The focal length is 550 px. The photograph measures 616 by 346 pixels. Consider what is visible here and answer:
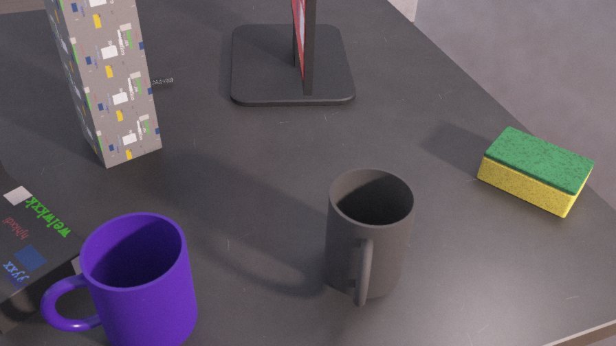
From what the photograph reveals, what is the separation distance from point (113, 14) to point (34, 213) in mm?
203

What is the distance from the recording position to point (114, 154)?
0.61 m

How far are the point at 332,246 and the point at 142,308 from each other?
165 mm

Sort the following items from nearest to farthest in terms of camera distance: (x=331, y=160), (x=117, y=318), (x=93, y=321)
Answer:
(x=117, y=318) → (x=93, y=321) → (x=331, y=160)

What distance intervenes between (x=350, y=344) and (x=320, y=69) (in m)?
0.43

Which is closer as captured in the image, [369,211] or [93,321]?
[93,321]

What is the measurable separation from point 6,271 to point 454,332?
1.264ft

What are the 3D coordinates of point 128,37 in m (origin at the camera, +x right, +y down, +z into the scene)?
(-0.178, -0.135, 0.541)

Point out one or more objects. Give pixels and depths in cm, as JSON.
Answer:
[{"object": "sponge", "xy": [535, 170], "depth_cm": 57.7}, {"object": "mug", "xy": [128, 265], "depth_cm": 47.2}, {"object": "monitor", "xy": [278, 65], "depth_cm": 77.7}]

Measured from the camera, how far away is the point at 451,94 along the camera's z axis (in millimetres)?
754

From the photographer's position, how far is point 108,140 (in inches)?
23.39

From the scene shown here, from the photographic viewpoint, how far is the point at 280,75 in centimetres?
75.6

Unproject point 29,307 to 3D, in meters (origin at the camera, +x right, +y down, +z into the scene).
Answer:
(-0.236, 0.115, 0.463)

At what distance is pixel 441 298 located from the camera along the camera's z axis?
0.50m

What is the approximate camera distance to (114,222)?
435 millimetres

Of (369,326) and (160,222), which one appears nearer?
(160,222)

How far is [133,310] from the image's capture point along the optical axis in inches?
15.74

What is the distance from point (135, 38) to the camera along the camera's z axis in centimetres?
54.6
